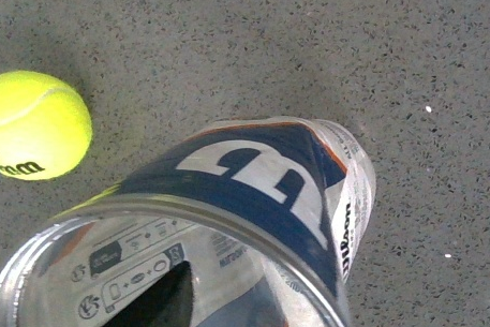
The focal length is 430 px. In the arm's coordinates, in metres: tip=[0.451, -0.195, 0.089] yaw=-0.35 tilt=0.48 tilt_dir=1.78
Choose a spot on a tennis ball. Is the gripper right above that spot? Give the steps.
Tennis ball: pixel (27, 120)
Spot straight below the gripper: (339, 280)
Offset right in the picture ~ -0.197 m
Offset up in the picture ~ 0.039 m
Picture right, in the arm's axes = (cos(yaw), sin(yaw)) = (cos(-0.35), sin(-0.35)) = (0.939, -0.343)
Picture up, in the arm's axes = (-sin(yaw), cos(yaw)) = (0.343, 0.939)
Move = offset right * picture right + offset up * picture up = -0.197 * (0.939, -0.343) + 0.039 * (0.343, 0.939) = (-0.172, 0.104) m
Goal = tip + move = (0.451, -0.195) + (-0.172, 0.104) = (0.279, -0.091) m
Distance to move = sqrt((-0.172)**2 + 0.104**2) = 0.201 m
Lined up (within 0.02 m)? 0.201 >= 0.02, so no
